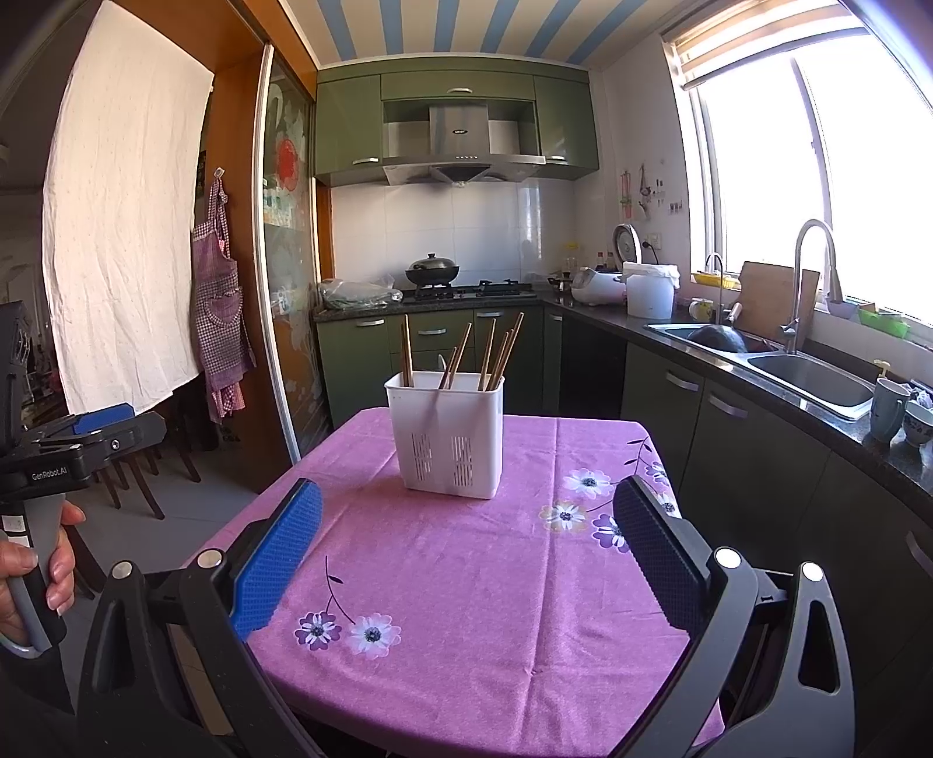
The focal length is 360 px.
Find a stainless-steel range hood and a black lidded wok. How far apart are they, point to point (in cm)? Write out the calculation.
Stainless-steel range hood: at (461, 146), depth ≈ 180.8 cm
Black lidded wok: at (432, 270), depth ≈ 195.6 cm
Gap across the image ≈ 79.2 cm
Depth gap = 195.6 - 180.8 = 14.8 cm
Distance = sqrt(gap across the image^2 + depth gap^2) = sqrt(79.2^2 + 14.8^2) = 80.6 cm
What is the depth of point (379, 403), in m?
2.05
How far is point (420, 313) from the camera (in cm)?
188.2
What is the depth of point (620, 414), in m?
1.20
